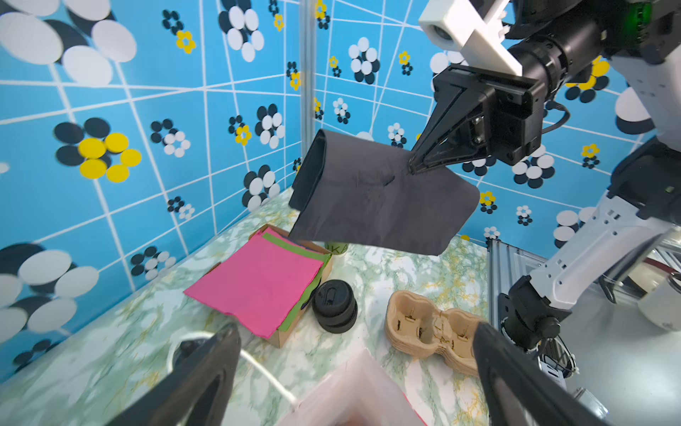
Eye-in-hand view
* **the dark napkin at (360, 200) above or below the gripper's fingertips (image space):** above
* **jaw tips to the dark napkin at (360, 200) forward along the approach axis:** 4.9 inches
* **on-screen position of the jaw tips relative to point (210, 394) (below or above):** above
